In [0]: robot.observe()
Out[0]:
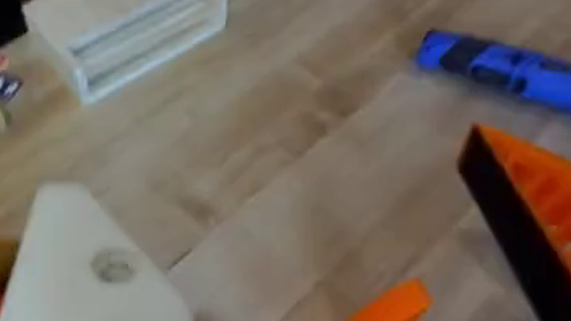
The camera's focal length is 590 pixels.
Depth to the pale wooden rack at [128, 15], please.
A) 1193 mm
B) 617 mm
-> B
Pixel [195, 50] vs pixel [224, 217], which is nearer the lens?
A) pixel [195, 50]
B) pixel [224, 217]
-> B
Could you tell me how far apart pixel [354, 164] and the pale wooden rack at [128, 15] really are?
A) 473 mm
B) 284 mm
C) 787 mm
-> B
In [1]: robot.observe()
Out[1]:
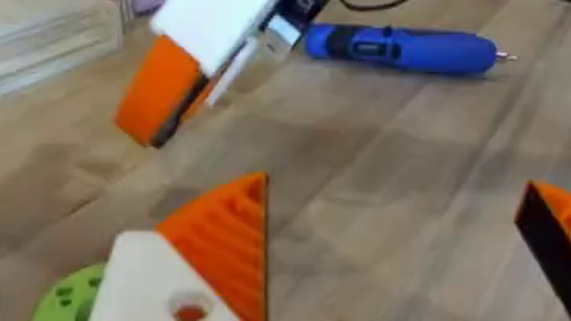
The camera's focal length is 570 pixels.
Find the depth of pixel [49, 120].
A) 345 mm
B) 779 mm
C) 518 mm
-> C
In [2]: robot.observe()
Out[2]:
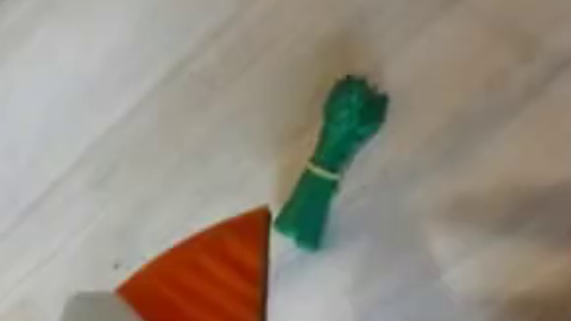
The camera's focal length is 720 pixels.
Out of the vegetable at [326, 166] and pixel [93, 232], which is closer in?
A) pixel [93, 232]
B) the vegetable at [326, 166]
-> B
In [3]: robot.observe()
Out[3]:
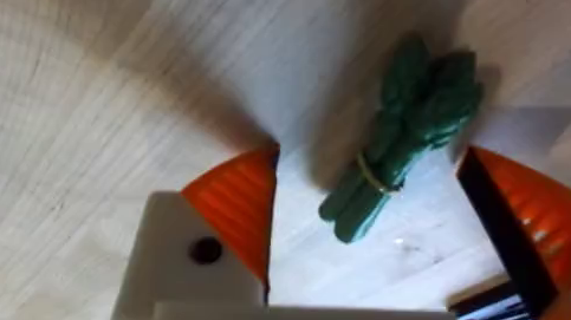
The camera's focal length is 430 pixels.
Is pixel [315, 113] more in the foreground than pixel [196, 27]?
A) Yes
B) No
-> B
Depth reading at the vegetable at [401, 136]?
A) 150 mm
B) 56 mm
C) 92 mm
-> A
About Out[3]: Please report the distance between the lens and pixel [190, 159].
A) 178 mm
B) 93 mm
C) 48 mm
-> A
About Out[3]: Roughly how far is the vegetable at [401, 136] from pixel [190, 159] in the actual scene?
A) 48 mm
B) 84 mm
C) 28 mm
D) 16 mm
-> B
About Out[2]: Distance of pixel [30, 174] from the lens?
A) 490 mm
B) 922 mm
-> A
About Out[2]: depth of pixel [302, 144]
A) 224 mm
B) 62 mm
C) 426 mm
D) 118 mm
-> C
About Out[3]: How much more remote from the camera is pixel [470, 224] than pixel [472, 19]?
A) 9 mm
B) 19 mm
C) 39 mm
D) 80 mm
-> D
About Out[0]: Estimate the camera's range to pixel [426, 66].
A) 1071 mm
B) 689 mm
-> B
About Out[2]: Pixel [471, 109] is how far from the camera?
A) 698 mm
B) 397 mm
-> B
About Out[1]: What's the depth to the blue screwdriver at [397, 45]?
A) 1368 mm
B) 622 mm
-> B
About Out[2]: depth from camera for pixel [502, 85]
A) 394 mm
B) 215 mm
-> A
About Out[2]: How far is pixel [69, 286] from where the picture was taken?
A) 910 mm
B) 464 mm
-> B
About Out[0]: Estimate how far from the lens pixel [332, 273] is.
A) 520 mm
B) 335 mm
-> A
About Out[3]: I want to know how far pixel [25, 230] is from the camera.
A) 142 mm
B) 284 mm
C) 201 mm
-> C
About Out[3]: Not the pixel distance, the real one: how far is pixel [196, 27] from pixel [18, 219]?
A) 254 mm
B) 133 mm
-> B
